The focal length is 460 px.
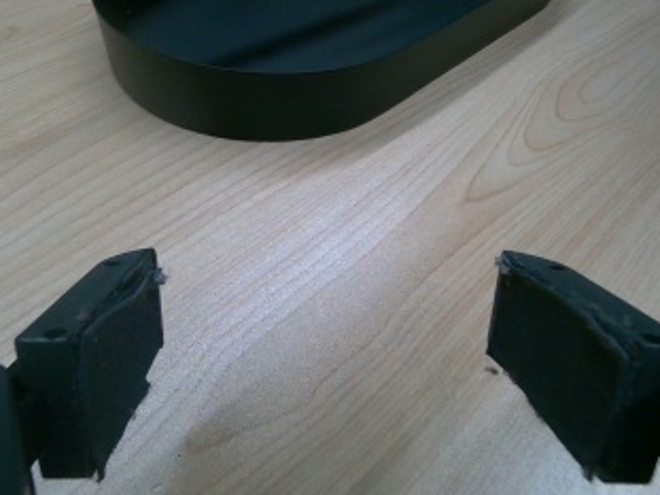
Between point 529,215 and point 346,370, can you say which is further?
point 529,215

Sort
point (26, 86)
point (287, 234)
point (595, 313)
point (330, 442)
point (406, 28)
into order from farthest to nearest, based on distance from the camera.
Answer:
point (406, 28) → point (26, 86) → point (287, 234) → point (330, 442) → point (595, 313)

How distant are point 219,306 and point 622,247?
0.143 metres

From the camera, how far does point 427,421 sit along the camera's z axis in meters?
0.128

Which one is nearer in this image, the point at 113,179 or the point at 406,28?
the point at 113,179

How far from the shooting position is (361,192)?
6.91 inches

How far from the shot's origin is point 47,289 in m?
0.134

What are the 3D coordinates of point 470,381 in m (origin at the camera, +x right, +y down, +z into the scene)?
(0.040, 0.038, 0.136)

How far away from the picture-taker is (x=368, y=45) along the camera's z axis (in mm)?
236

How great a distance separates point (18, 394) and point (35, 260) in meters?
0.095

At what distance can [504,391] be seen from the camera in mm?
136

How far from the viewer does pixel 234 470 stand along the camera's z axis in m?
0.113

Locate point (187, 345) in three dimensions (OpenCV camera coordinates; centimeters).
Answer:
(-4.2, 2.8, 13.1)

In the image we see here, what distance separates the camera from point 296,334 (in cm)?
13.7

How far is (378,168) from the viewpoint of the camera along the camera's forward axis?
0.184m

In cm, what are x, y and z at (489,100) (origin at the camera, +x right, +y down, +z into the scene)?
(7.2, -6.7, 22.0)

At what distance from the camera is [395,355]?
138 mm

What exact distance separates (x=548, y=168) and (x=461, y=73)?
0.068 meters

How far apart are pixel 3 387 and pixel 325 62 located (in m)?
0.202

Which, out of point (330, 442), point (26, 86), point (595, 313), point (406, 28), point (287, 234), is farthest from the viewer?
point (406, 28)

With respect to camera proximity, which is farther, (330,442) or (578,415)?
(330,442)

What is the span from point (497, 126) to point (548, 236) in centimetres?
6.1

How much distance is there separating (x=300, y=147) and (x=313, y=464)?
0.118 m
